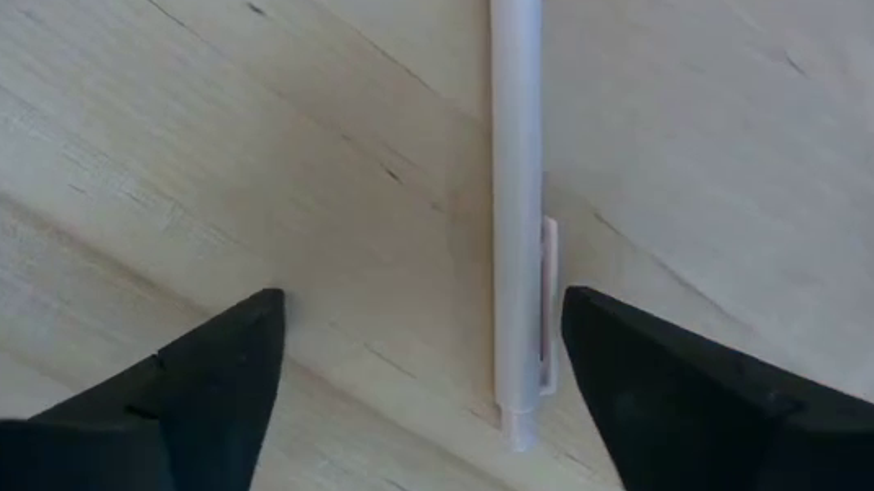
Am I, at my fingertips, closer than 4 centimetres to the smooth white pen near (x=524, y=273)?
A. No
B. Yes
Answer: B
